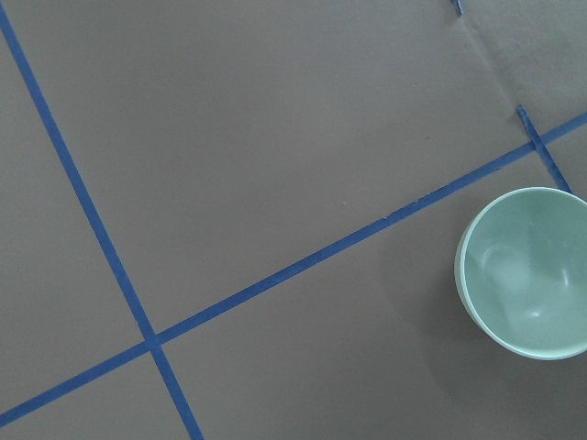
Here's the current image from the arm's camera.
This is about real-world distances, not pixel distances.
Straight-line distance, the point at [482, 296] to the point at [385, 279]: 0.087m.
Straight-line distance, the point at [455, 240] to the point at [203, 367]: 0.253m.
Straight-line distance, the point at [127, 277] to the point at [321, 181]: 0.194m.
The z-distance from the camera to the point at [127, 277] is 0.376m.
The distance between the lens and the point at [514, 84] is 0.413m.
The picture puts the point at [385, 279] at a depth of 0.386m.
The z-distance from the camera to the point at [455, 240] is 0.393m.
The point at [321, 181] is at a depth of 0.394m.
